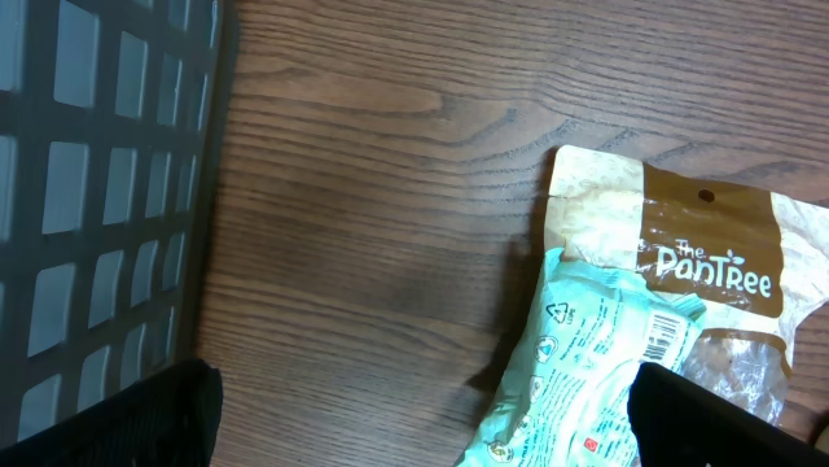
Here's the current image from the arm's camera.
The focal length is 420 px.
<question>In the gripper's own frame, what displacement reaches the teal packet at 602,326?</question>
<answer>8.1 centimetres right / 4.2 centimetres down / 7.4 centimetres forward</answer>
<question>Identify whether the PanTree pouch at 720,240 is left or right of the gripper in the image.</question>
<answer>right</answer>
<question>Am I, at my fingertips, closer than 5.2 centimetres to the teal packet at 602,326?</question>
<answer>no</answer>
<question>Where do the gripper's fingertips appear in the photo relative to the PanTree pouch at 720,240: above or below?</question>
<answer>below</answer>
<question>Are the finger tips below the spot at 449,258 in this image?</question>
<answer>yes</answer>
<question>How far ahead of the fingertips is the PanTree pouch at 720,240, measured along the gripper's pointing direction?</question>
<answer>10.4 centimetres</answer>
